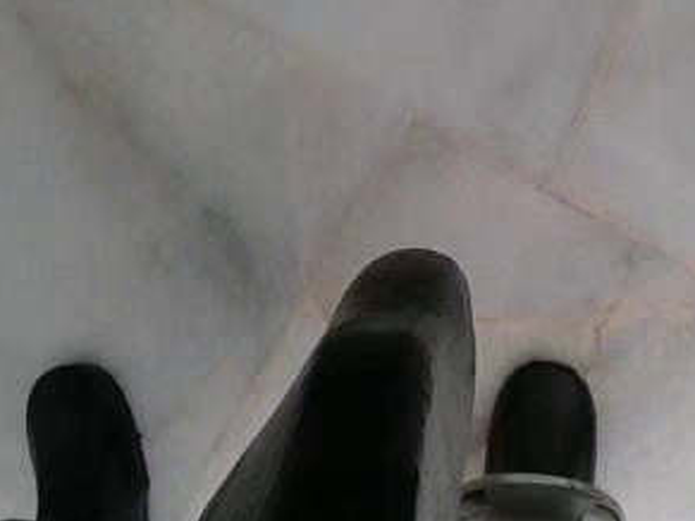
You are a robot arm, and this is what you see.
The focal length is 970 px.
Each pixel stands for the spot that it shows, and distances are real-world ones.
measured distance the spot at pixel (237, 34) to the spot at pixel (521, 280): 26.6 centimeters
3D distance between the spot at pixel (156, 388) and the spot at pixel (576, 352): 28.7 centimeters
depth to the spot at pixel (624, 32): 64.2 centimeters
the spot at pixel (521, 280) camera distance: 64.7 centimeters
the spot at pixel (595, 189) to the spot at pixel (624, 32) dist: 11.2 centimeters
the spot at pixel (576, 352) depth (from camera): 63.6 centimeters
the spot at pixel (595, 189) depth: 63.9 centimeters
